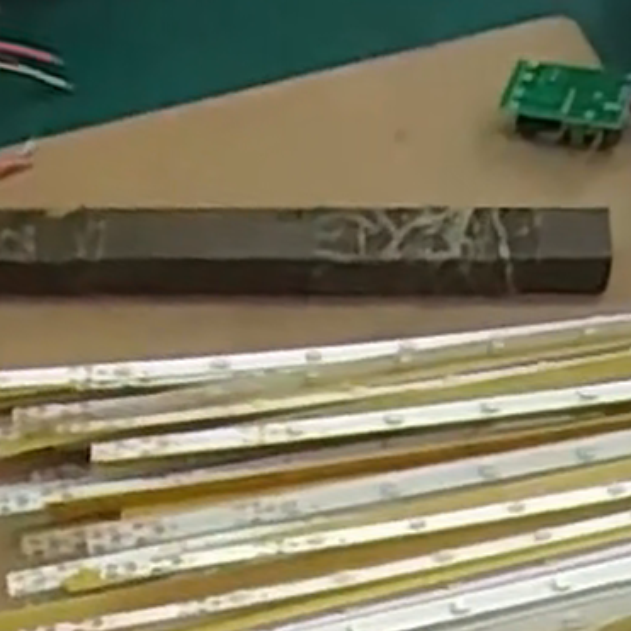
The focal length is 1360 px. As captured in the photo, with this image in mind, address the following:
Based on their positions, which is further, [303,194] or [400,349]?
[303,194]

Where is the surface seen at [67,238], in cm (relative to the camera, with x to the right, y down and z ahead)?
(-6.9, -2.1, 38.8)

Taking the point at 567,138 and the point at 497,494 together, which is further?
the point at 567,138

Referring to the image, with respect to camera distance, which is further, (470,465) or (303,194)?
(303,194)

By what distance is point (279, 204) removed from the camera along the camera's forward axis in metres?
0.406

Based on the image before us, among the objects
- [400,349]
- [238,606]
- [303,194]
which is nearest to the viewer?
[238,606]

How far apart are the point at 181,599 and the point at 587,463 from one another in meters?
0.108

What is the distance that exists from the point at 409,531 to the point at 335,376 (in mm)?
51

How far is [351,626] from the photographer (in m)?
0.316

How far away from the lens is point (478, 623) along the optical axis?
31.7 cm

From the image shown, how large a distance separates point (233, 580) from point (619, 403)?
110mm

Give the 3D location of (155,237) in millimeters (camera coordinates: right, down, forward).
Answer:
(-45, -22, 389)

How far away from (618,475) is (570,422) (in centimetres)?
2.0

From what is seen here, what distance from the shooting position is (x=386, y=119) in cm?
43.3

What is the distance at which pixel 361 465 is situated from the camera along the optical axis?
0.345 meters

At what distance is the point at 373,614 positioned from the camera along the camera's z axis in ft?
1.042

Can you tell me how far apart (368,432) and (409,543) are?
0.113 feet

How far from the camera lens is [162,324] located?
0.398 m

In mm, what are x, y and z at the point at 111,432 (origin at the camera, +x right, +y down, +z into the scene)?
(-52, 30, 347)

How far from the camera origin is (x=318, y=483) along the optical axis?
343mm

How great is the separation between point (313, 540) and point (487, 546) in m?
0.042

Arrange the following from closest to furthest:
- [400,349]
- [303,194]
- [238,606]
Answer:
[238,606], [400,349], [303,194]

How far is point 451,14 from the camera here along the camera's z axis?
0.478 meters
